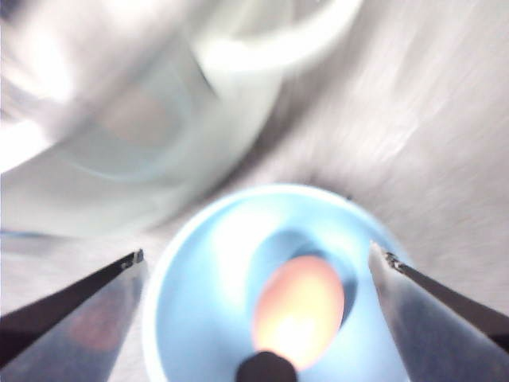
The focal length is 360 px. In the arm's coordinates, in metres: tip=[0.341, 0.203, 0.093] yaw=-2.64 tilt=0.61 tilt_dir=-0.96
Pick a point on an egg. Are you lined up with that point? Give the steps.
Egg: pixel (297, 317)
Going straight down, the gripper lands at: (267, 263)
Gap right in the picture ≈ 0.015 m
Gap up in the picture ≈ -0.024 m
Picture right, in the arm's axes = (cos(yaw), sin(yaw)) = (cos(-2.64), sin(-2.64)) = (-0.877, -0.481)
Picture up, in the arm's axes = (-sin(yaw), cos(yaw)) = (0.481, -0.877)
Move = gap right · picture right + gap up · picture up = 0.015 · (-0.877, -0.481) + (-0.024) · (0.481, -0.877) = (-0.025, 0.014) m
Target = tip + move = (0.341, 0.203) + (-0.025, 0.014) = (0.316, 0.217) m
Length of the move = √((-0.025)² + 0.014²) = 0.029 m
Lined up (within 0.02 m)? 0.029 ≥ 0.02, so no
